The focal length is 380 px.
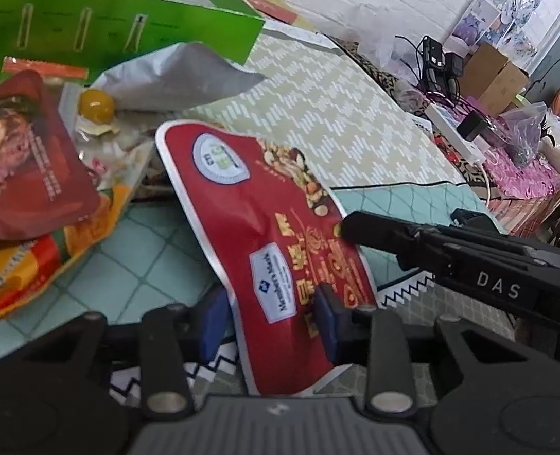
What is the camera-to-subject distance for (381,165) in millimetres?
351

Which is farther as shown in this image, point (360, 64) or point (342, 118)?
point (360, 64)

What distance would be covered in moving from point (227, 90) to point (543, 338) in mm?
224

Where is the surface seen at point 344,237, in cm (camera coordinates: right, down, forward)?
(3.3, 0.5, 19.4)

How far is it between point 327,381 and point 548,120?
197.0cm

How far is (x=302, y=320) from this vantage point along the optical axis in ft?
0.49

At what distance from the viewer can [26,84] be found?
15.1 cm

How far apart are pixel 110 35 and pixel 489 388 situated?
0.25 m

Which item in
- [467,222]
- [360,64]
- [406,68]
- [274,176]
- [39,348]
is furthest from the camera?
[406,68]

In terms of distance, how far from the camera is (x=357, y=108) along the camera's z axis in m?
0.42

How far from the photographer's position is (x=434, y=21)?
3.784 ft

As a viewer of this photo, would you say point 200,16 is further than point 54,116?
Yes

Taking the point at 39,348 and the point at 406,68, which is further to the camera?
the point at 406,68

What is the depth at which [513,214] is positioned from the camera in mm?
1043

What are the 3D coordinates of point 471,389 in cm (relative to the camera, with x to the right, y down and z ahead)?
(3.6, 3.1, 6.1)

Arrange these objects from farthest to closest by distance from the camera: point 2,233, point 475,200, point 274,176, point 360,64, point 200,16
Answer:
point 360,64
point 475,200
point 200,16
point 274,176
point 2,233

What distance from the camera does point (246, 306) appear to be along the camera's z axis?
145 millimetres

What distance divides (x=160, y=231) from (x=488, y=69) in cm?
155.6

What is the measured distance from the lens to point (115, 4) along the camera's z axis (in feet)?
0.61

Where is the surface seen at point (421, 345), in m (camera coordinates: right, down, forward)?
(0.036, 0.031, 0.092)

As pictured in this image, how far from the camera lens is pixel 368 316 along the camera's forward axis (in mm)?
105

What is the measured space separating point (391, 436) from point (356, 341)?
1.91 inches

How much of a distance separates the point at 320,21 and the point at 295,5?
10.6 cm
